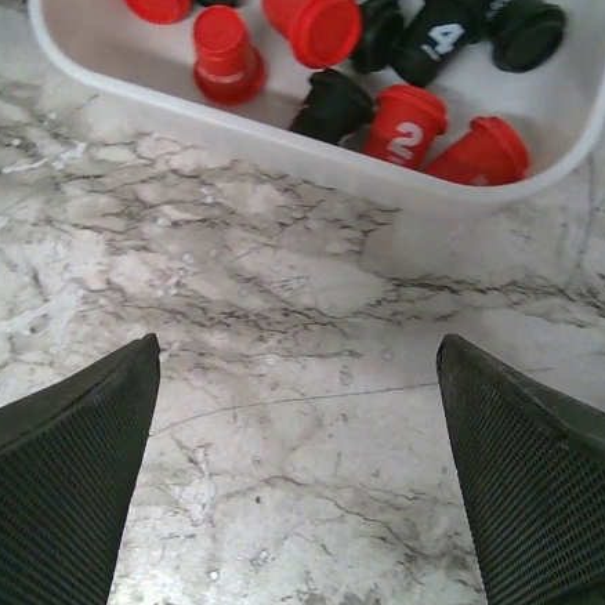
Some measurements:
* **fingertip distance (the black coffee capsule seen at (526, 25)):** 201 mm
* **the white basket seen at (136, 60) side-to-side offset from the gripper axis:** 86 mm to the left
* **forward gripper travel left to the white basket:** 198 mm
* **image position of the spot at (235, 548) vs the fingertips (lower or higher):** lower
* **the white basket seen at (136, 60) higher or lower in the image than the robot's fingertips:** higher
